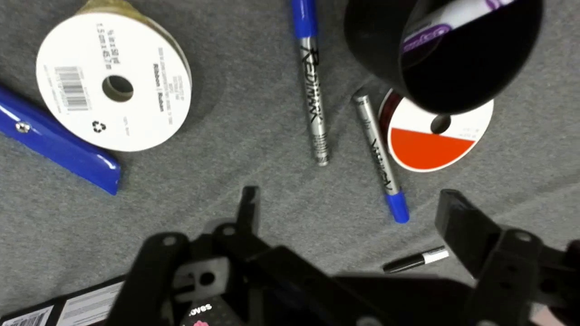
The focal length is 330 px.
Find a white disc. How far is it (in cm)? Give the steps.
Position in the image: (141, 98)
Edges: (73, 134), (157, 23)
Size in pixels = √((157 − 73)² + (134 − 23)²) = 139 px
Actual size ≈ 10.5 cm
Depth = focal length × actual size / size in pixels = 330 × 10.5 / 139 = 24.9 cm
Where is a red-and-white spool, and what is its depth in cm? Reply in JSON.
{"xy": [426, 147], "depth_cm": 32.5}
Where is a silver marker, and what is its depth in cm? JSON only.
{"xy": [314, 93], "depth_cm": 28.6}
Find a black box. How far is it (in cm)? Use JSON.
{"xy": [93, 299], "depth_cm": 33.9}
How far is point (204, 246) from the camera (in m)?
0.114
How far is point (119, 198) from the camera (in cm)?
31.4
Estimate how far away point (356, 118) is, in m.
0.321
